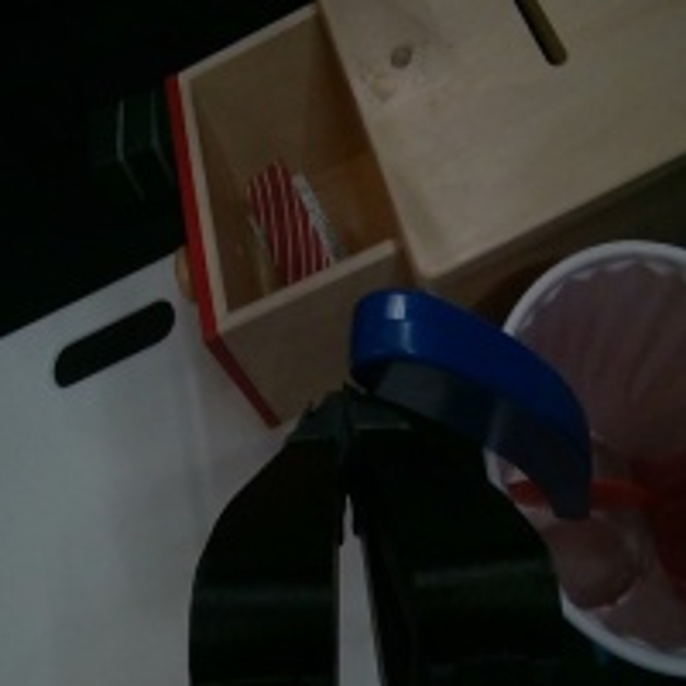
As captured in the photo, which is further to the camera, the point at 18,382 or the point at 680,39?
the point at 18,382

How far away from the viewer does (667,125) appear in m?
0.238

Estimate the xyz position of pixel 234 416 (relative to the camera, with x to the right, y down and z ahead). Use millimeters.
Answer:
(-67, 34, 332)

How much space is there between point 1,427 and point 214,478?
0.517ft

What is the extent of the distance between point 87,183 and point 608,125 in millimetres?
364

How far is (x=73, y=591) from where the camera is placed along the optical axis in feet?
1.008

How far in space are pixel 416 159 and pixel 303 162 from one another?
140 mm

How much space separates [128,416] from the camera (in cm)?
34.1

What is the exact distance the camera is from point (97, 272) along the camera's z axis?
38.4cm

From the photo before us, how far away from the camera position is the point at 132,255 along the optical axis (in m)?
0.385

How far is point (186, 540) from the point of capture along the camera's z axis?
309mm

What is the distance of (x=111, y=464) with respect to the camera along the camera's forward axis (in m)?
0.331

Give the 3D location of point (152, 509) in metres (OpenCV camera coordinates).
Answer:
(-0.115, 0.075, 0.318)

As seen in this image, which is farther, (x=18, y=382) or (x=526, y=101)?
(x=18, y=382)

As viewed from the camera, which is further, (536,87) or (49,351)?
(49,351)

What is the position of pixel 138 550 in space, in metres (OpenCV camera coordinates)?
(-0.121, 0.092, 0.311)

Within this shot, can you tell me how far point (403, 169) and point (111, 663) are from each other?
0.252 meters

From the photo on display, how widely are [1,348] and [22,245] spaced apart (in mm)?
68

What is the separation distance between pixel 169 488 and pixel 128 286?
12.0 centimetres

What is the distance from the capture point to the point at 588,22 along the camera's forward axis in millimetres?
263

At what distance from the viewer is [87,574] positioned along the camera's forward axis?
12.19 inches
